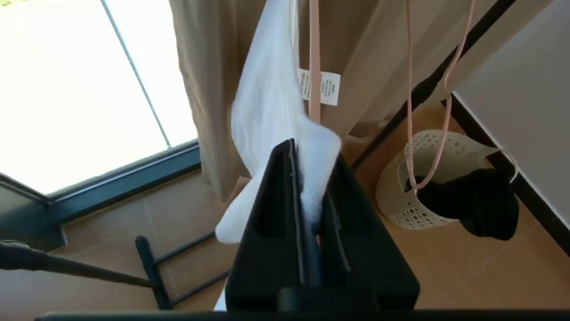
1. Range to the point at (74, 252)?
~111.6 cm
2. What's the camera depth reading for the point at (524, 62)?
~125.5 cm
3. The point at (524, 62) and the point at (159, 220): distance?
~171.4 cm
